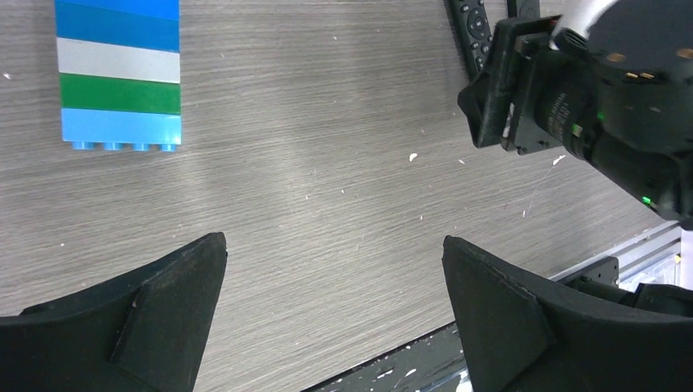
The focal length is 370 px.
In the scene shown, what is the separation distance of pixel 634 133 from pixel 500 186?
26.0cm

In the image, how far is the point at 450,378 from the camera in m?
0.418

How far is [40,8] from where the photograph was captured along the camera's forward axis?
0.220 metres

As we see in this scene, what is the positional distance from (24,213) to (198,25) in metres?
0.169

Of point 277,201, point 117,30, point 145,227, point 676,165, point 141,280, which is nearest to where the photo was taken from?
point 141,280

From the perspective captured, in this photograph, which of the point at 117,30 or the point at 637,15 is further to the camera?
the point at 117,30

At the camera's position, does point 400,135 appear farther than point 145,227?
Yes

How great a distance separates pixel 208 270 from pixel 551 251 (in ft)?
1.573

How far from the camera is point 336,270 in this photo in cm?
33.7

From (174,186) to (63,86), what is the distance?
8.9 cm

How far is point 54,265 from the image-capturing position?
23.7 centimetres

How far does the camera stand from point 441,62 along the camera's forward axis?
368mm

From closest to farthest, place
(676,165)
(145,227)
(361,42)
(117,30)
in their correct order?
(676,165), (117,30), (145,227), (361,42)

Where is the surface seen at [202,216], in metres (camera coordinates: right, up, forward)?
(-0.109, -0.016, 0.277)

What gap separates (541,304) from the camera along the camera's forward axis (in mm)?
79

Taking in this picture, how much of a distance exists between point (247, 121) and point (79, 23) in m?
0.117

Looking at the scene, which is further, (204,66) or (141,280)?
(204,66)

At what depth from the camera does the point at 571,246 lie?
50.7 centimetres

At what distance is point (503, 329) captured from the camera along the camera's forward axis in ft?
0.313

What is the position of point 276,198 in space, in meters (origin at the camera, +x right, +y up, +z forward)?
(-0.058, -0.002, 0.303)

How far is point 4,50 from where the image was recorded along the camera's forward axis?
0.215 m

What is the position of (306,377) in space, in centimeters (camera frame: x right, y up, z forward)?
(-3.7, -16.5, 33.3)

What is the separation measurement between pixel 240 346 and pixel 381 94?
0.822 ft
